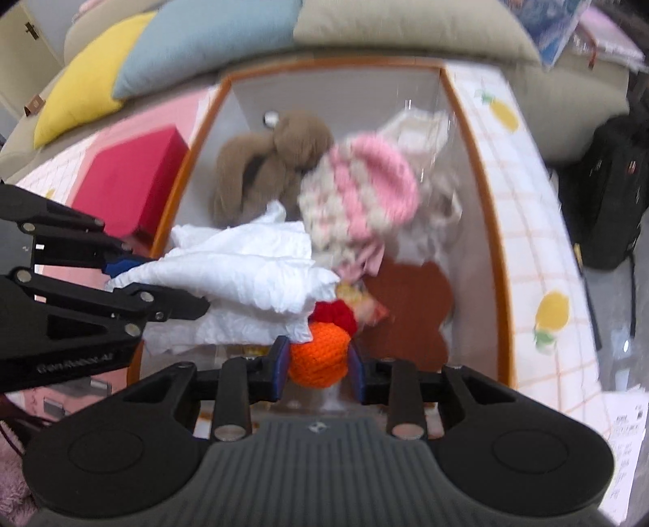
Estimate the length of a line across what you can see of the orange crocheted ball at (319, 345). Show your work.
Actual size ≈ 3.2 cm
Edge pixels: (316, 388), (322, 322)
Size in the image = sqrt((322 - 316)^2 + (388 - 322)^2) = 66 px
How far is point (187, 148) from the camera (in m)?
0.25
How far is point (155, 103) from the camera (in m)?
0.49
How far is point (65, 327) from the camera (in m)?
0.08
